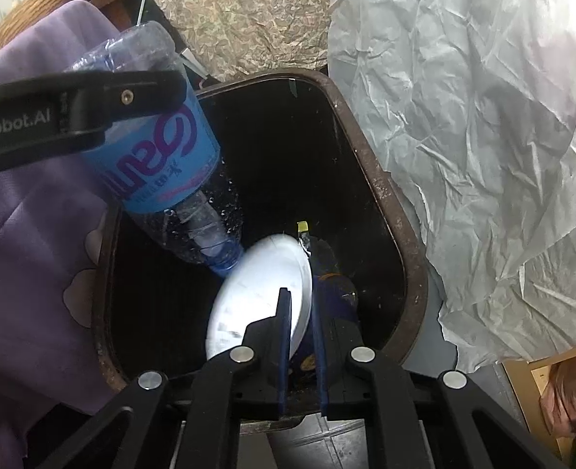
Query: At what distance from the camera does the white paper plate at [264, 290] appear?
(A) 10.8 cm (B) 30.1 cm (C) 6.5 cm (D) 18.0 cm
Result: D
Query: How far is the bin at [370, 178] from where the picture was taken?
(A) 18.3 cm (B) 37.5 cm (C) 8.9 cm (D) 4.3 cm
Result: A
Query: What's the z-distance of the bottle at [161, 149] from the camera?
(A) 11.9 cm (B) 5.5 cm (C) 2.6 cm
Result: A
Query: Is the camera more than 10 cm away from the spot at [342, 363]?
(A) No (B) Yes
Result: A
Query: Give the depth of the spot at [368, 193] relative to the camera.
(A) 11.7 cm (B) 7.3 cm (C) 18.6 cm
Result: C
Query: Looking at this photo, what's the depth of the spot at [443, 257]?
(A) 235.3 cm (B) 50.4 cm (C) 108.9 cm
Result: B
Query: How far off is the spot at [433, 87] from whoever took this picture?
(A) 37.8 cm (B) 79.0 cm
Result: A
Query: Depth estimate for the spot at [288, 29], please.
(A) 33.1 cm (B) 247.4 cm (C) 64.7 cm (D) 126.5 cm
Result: C
